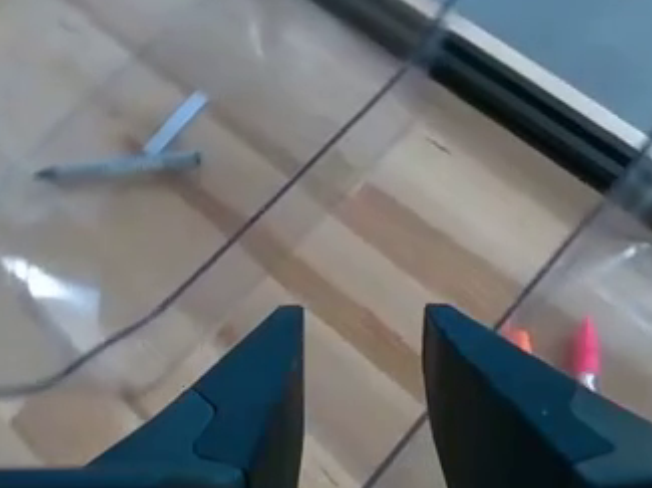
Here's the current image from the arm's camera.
- the red crayon @ (584,340) L-R distance from jaws: 11 cm right
- camera-to-red crayon @ (584,340) distance: 30 cm
